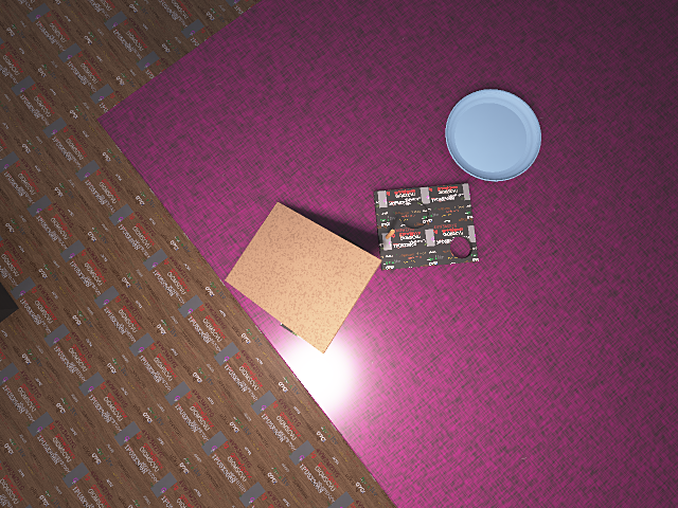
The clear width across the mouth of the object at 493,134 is 0.128 m.
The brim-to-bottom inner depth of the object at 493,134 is 0.008 m.
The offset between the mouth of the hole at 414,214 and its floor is 0.007 m.
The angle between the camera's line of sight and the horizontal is 84 deg.
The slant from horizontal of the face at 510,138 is 0 deg.
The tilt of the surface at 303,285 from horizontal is 20 deg.
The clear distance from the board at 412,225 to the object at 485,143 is 0.011 m.
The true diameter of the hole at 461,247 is 0.030 m.
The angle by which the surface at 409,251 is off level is 0 deg.
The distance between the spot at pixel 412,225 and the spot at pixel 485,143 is 0.156 m.
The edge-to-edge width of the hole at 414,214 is 0.039 m.
